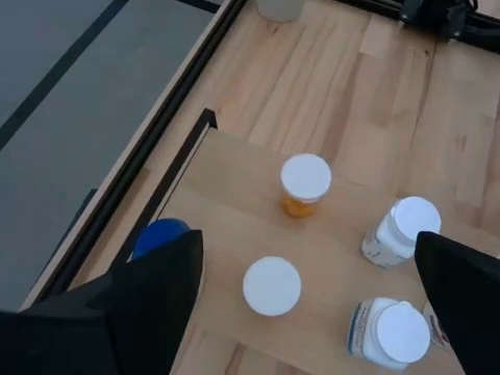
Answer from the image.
In standard image pixel coordinates, would the check x(the white cap located at (273,281)) > x(the wide white bottle located at (411,218)) pass?
=> no
Sweeping your eyes right to left across the picture, which one do you see second, the white cap located at (273,281) or the wide white bottle located at (411,218)?
=> the white cap
In a y-up frame laid over the photo, is the y component of the offset vector from the white cap located at (273,281) toward the wide white bottle located at (411,218) negative or positive?
=> positive
